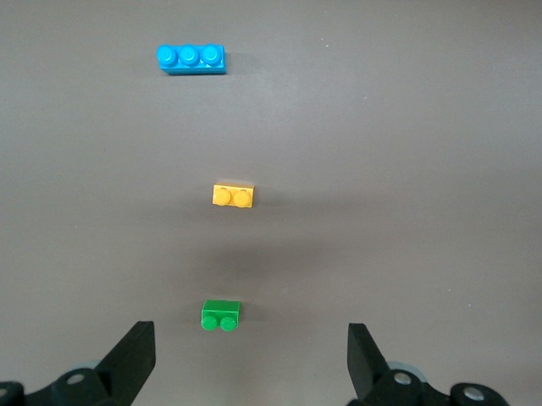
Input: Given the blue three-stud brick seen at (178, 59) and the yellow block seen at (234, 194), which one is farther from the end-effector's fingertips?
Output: the blue three-stud brick
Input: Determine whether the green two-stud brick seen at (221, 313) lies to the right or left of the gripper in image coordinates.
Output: left
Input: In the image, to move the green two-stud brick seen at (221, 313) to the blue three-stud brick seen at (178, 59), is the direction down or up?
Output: up
